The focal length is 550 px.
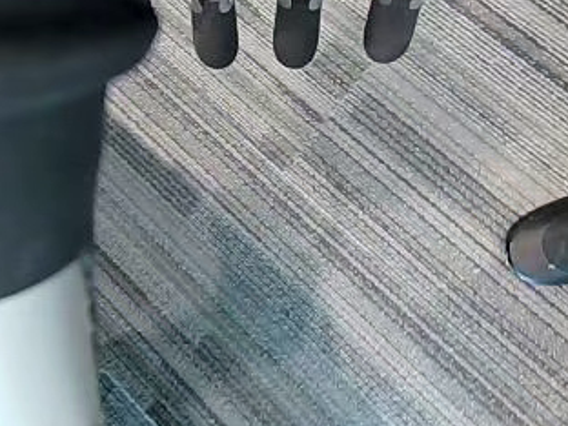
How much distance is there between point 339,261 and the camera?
542mm

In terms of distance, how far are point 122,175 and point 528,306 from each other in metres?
0.423

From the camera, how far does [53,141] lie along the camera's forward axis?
63 millimetres

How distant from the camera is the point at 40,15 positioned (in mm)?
54

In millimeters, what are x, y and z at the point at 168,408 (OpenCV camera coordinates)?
(-125, 211, 597)

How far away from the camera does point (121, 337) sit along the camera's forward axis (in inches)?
23.94

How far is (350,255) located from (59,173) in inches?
19.05

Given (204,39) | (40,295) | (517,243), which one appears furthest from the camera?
(517,243)

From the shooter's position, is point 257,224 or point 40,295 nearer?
point 40,295

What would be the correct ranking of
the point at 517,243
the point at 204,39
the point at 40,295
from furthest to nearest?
1. the point at 517,243
2. the point at 204,39
3. the point at 40,295

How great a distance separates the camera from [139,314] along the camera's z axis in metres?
0.599

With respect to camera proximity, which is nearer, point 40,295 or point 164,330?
point 40,295

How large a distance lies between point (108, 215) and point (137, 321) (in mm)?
121

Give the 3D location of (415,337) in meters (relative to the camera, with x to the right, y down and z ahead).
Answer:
(0.124, 0.117, 0.530)

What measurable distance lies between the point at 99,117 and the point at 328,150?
1.570ft

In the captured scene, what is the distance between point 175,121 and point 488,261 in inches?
13.24

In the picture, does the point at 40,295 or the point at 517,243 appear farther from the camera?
the point at 517,243

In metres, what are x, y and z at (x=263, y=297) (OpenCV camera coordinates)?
(-0.022, 0.086, 0.562)

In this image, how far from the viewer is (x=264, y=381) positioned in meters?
0.566

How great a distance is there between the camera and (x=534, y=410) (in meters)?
0.510

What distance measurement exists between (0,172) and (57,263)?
0.76 inches

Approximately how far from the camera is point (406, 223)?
1.727 ft

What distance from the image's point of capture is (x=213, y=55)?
178 millimetres
